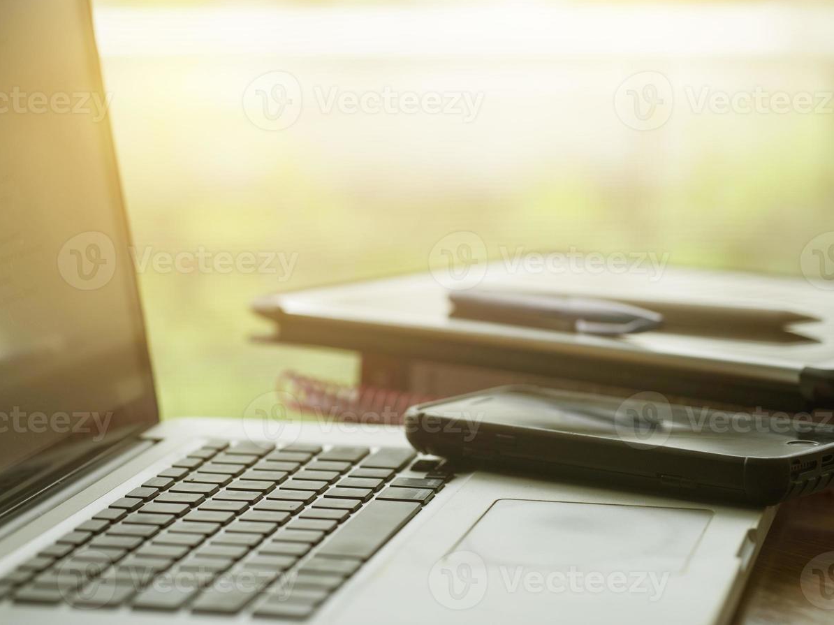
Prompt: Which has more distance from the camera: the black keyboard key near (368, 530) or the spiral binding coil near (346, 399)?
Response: the spiral binding coil

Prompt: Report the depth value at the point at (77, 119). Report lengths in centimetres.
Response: about 65.8 centimetres

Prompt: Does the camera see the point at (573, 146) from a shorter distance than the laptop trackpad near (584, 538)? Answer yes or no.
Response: no

